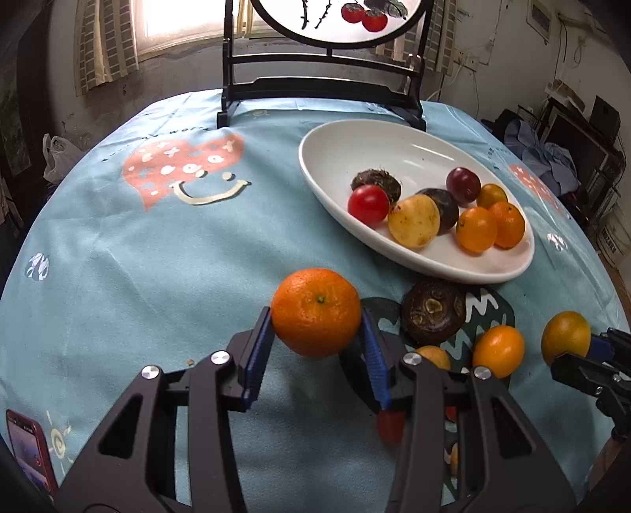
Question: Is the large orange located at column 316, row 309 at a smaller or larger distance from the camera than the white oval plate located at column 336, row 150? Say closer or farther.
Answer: closer

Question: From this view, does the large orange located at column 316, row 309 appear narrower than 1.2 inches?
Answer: No

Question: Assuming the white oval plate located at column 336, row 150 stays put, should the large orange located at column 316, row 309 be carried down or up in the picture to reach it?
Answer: up

